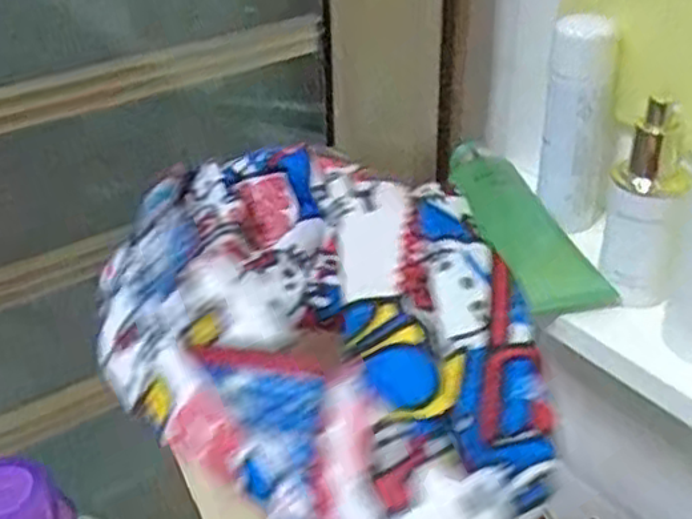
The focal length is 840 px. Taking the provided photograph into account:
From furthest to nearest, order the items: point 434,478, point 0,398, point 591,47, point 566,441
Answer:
point 566,441, point 0,398, point 591,47, point 434,478

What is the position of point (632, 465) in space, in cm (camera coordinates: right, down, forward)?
(21.1, 15.1, 62.8)

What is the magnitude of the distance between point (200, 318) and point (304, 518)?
5.2 centimetres

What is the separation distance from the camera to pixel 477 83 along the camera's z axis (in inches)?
22.83

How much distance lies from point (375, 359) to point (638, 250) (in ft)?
0.914

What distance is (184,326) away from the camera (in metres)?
0.194

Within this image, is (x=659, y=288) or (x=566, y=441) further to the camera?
(x=566, y=441)

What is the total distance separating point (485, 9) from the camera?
1.829ft

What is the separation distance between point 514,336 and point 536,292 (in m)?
0.272

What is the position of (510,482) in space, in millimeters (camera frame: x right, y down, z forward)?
(30, 41, 157)

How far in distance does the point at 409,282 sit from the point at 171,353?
0.059 m

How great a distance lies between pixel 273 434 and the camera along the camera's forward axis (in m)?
0.168

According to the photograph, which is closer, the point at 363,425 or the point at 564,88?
the point at 363,425

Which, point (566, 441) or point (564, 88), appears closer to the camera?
point (564, 88)

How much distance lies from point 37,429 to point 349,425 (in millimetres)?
413

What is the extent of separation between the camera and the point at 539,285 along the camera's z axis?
45.9cm

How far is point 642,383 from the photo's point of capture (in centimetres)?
42.6

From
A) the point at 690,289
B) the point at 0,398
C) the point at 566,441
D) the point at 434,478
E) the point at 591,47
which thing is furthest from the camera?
the point at 566,441

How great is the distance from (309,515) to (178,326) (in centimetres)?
5.7

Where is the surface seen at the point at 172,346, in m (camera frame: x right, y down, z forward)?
(-0.041, 0.021, 0.198)

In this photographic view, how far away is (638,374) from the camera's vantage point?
16.69 inches

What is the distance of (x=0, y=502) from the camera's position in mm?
387

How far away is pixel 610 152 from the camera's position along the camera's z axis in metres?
0.488
